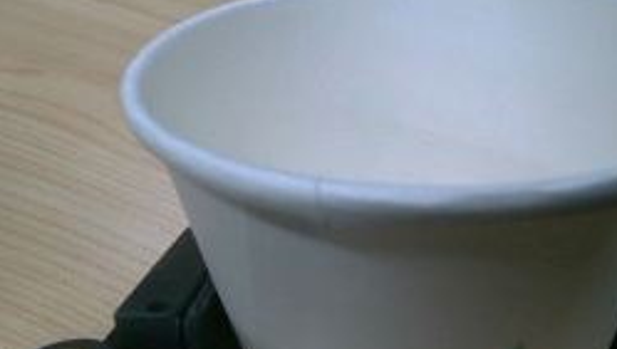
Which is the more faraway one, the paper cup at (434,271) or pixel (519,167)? pixel (519,167)
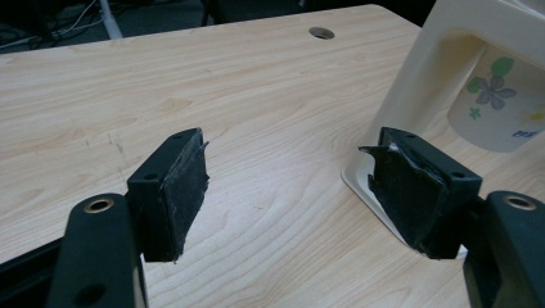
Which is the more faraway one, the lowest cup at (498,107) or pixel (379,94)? pixel (379,94)
